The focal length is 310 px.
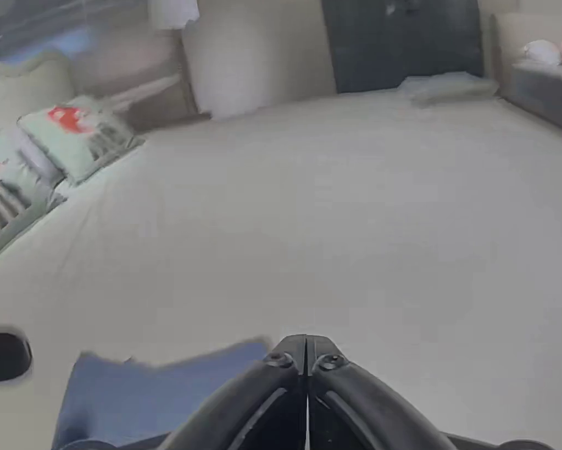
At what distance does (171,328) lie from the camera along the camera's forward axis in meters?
0.322

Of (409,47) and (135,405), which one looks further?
(409,47)

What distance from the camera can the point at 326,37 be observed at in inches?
80.12

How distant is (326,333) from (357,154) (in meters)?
0.442

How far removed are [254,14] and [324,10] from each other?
0.522m

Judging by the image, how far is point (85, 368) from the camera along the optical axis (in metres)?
0.287

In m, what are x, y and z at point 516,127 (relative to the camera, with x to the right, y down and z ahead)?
(0.575, -0.235, 0.593)

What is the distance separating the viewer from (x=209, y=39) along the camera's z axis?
2026 millimetres

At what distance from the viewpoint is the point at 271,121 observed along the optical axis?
1035mm

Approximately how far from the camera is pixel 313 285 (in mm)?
333

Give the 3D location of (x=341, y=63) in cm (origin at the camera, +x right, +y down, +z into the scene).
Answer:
(44.3, -123.0, 213.8)

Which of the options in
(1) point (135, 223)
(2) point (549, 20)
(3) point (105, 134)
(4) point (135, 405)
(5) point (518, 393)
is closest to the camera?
(5) point (518, 393)

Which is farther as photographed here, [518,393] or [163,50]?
[163,50]

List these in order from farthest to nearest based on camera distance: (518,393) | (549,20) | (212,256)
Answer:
1. (549,20)
2. (212,256)
3. (518,393)

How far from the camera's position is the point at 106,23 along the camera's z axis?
1.521m

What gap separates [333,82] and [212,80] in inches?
36.96

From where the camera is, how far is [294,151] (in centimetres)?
71.3

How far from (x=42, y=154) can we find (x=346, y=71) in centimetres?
209.8

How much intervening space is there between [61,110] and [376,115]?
1176 mm

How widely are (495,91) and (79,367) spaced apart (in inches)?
47.10

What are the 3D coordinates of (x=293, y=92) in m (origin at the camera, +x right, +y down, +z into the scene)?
(0.080, -1.022, 2.275)

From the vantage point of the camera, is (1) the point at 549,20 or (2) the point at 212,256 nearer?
(2) the point at 212,256

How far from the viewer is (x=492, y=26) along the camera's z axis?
1.789 meters
